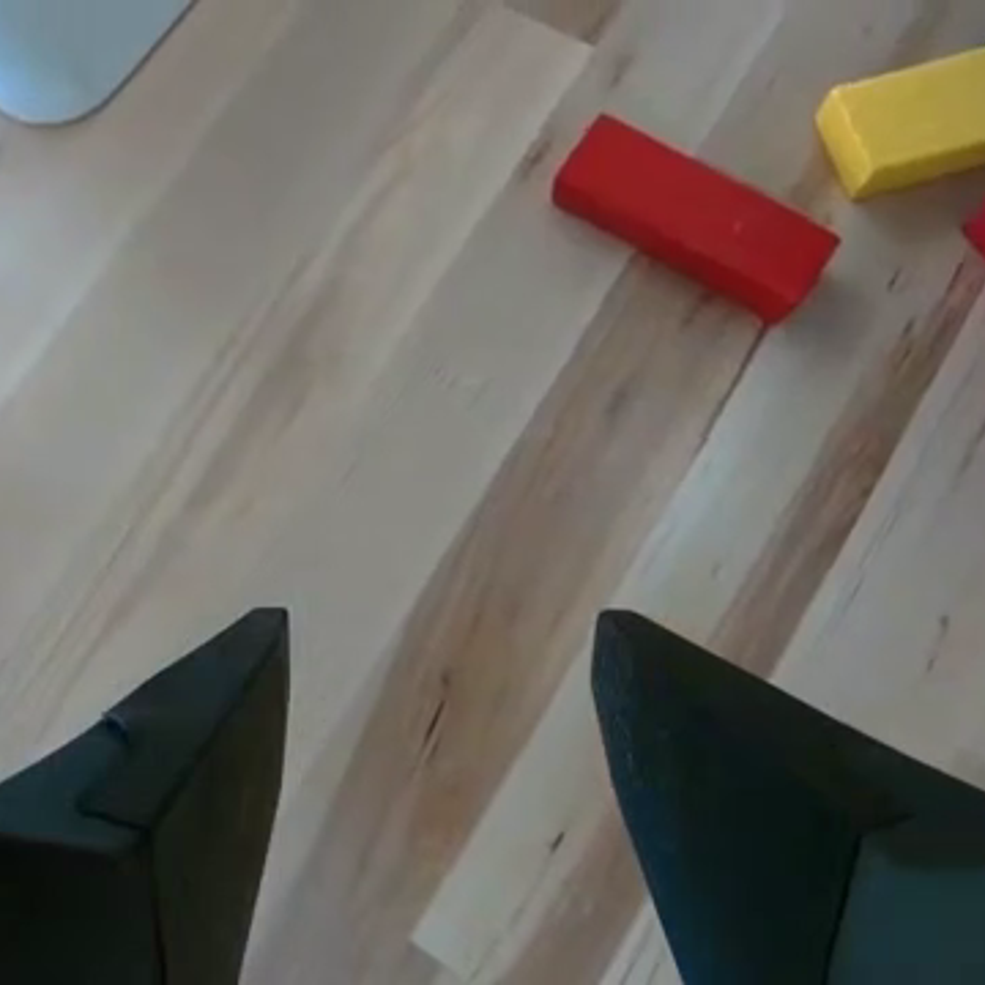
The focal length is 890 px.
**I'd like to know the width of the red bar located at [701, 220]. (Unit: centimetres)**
approximately 2.8 centimetres

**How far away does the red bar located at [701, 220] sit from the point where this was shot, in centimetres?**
approximately 24.3 centimetres

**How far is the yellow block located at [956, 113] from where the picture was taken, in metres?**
approximately 0.242 metres

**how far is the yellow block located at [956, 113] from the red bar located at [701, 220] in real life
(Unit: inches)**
approximately 3.0 inches

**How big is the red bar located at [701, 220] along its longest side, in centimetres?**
approximately 7.6 centimetres

